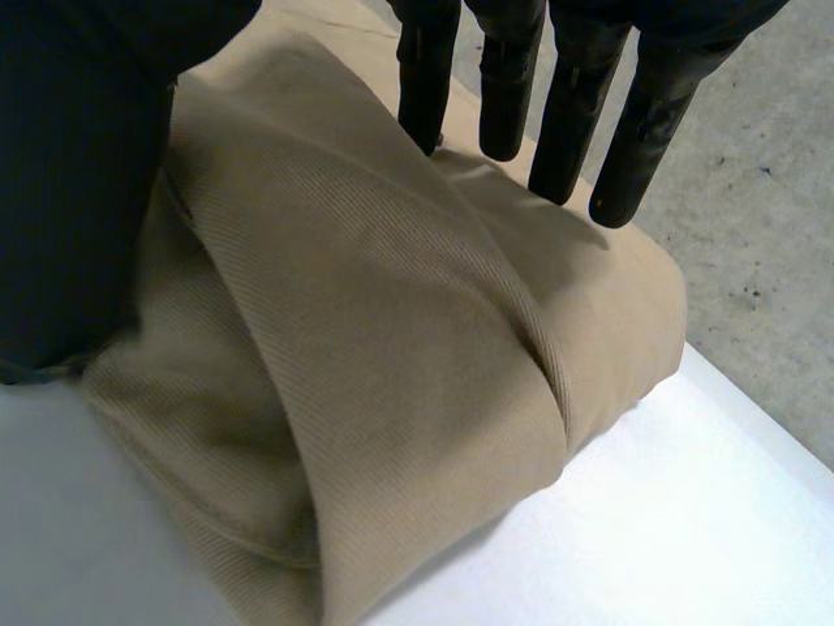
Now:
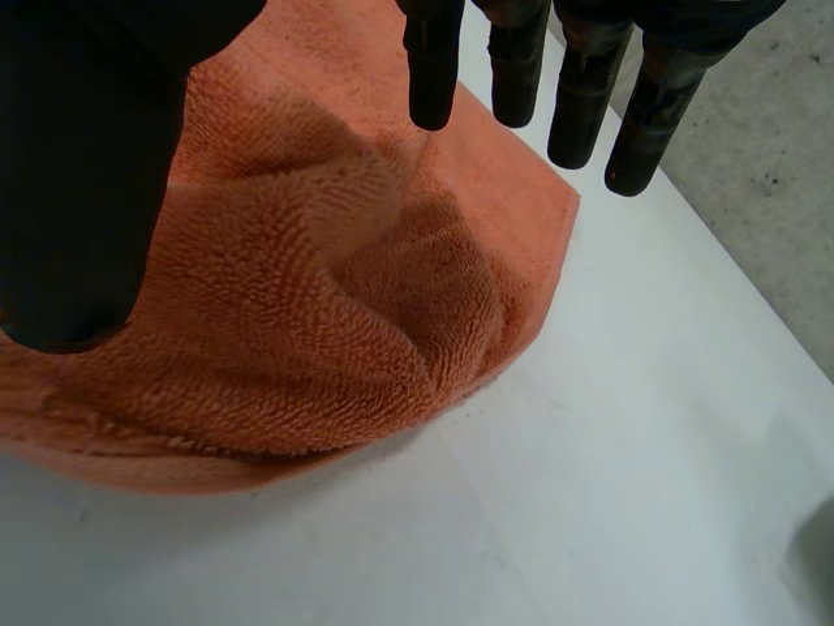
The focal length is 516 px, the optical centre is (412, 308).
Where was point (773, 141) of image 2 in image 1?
[744, 253]
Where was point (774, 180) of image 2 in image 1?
[755, 293]
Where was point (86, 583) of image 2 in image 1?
out of view
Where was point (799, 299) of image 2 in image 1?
[816, 420]
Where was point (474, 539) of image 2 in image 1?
out of view
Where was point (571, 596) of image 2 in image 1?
out of view
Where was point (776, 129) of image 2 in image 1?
[743, 241]
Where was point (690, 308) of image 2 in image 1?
[754, 475]
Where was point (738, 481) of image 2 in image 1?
out of view
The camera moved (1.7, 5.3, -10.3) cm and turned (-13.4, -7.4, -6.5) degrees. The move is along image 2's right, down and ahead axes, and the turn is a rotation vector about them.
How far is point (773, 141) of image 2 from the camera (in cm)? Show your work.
Match in image 1: (744, 253)
Lens distortion: small
Corrected for the turn = (744, 253) rotated by (13.4, 7.4, 6.5) degrees = (880, 162)
Parallax in x = 880 − 773 = 107 px
Pixels from centre = 880 − 412 = 468 px
Depth = (focal length × move right − pixels from centre × move ahead) ÷ parallax = (516 × 1.7 − 468 × (-10.3)) ÷ 107 = (877.2 − (-4820.4)) ÷ 107 = 5697.6 ÷ 107 = 53.2 cm
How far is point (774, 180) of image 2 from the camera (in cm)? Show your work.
Match in image 1: (755, 293)
Lens distortion: small
Corrected for the turn = (755, 293) rotated by (13.4, 7.4, 6.5) degrees = (879, 210)
Parallax in x = 879 − 774 = 105 px
Pixels from centre = 879 − 412 = 467 px
Depth = (focal length × move right − pixels from centre × move ahead) ÷ parallax = (516 × 1.7 − 467 × (-10.3)) ÷ 105 = (877.2 − (-4810.1)) ÷ 105 = 5687.3 ÷ 105 = 54.2 cm
